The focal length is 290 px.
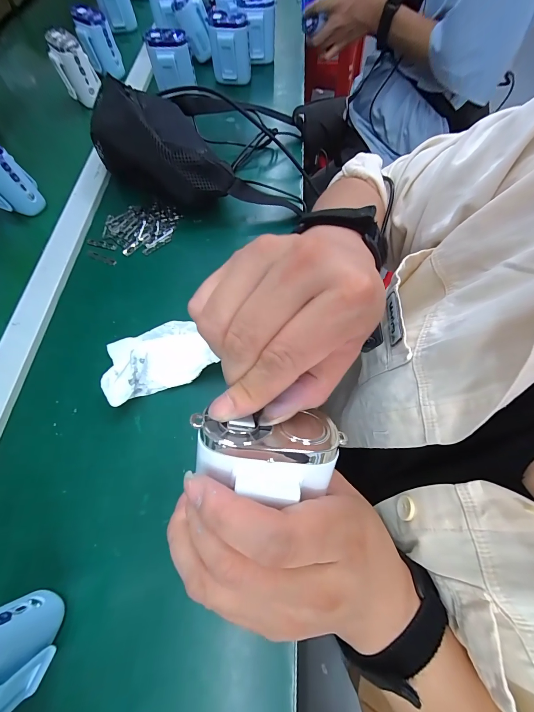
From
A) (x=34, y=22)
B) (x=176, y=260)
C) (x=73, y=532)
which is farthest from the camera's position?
(x=34, y=22)

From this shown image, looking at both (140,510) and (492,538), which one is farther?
(140,510)

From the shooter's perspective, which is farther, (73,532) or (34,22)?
(34,22)

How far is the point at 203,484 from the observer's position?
0.387 ft

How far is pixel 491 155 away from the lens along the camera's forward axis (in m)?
0.194

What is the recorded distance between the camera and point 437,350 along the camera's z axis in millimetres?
180

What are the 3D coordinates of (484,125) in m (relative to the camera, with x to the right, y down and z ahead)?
(0.160, -0.170, 0.210)

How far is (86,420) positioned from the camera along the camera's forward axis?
0.289 metres

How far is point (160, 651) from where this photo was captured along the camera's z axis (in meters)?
0.220

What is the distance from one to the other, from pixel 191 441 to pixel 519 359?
26.0 cm

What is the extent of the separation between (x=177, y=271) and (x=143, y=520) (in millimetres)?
287

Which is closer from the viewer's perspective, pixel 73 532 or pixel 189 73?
pixel 73 532

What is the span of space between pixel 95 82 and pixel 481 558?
0.802 m

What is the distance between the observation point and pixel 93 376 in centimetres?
30.4

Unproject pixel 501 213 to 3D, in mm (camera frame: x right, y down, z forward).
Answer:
(145, -88, 177)

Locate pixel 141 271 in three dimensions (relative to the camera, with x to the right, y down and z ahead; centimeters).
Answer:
(-16.3, -11.0, 37.1)

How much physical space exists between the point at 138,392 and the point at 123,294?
0.448ft

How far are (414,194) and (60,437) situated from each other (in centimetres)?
39.9

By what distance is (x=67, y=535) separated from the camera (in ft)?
0.819

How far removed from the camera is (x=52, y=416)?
11.49 inches

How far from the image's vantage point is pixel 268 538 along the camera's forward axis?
105 mm

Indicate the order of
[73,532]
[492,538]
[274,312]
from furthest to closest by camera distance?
[73,532] → [492,538] → [274,312]

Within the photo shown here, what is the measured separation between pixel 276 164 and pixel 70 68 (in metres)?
0.383
